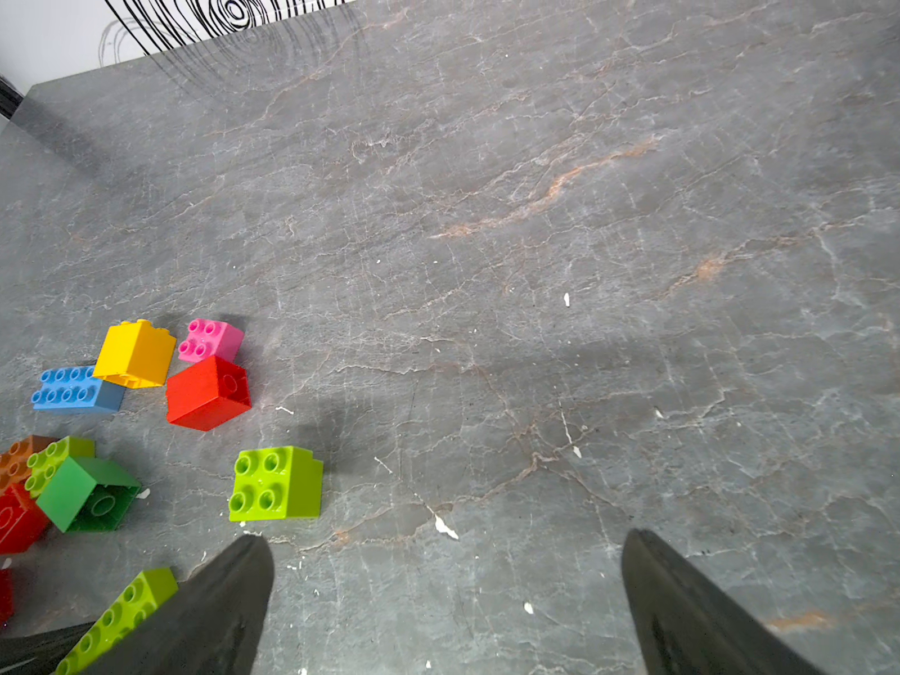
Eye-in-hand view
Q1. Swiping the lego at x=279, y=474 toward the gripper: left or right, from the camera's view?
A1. right

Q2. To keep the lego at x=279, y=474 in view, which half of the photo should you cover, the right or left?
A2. right

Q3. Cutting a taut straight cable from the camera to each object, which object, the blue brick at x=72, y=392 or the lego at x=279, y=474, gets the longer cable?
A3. the blue brick

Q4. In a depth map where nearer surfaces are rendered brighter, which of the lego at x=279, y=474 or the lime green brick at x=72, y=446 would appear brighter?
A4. the lego

